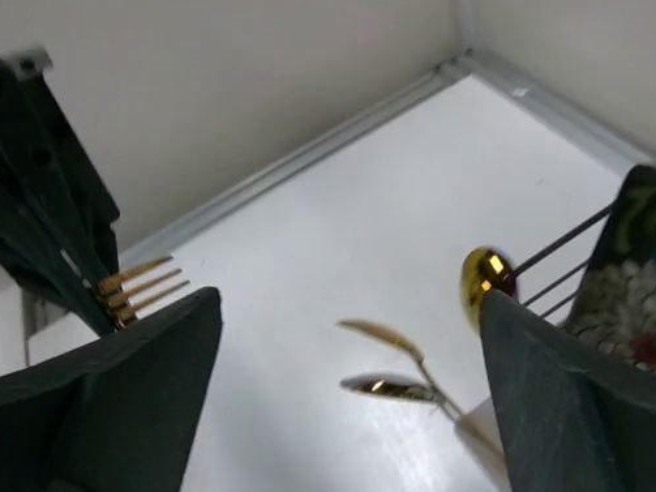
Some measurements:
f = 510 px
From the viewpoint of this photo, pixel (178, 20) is 61 centimeters away.
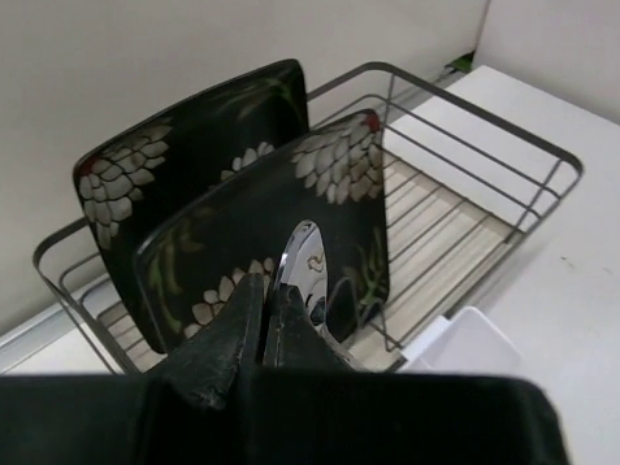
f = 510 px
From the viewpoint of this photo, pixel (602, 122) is 73 centimeters away.
